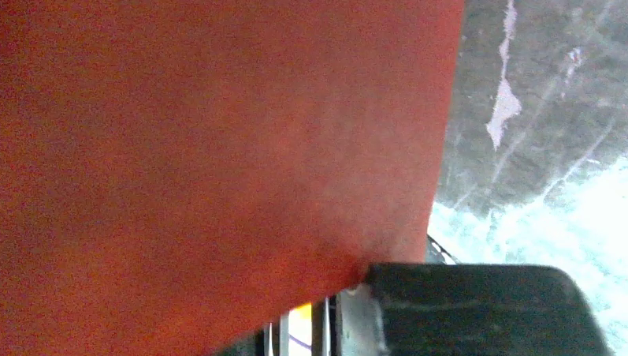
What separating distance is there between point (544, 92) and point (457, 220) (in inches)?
4.57

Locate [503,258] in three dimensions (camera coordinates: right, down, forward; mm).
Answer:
(119, 50, 211)

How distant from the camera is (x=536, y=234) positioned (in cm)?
18.2

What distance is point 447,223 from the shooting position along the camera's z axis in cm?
26.2

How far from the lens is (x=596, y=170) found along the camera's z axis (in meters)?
0.14

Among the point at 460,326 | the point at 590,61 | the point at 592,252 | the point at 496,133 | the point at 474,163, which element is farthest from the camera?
the point at 474,163

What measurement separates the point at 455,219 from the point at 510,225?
5.3 centimetres

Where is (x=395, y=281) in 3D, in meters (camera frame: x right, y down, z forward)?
(0.008, 0.010, 0.034)

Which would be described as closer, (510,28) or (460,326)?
(460,326)

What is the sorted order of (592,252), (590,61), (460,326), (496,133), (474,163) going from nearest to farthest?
(460,326) → (590,61) → (592,252) → (496,133) → (474,163)

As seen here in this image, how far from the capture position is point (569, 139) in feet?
0.49

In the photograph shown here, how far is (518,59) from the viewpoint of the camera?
0.17m

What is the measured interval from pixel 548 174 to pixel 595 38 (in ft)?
0.21

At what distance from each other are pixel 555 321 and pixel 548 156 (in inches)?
6.39

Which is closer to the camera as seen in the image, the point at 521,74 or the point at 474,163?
the point at 521,74

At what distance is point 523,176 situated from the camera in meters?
0.18

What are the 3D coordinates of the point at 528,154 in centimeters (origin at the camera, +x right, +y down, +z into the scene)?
(11.0, -1.2, 17.3)

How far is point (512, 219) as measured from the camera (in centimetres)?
19.6

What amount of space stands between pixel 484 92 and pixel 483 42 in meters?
0.03

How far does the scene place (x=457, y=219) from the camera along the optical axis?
9.72 inches

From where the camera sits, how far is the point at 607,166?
13.8 cm

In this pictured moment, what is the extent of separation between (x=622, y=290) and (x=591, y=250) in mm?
19
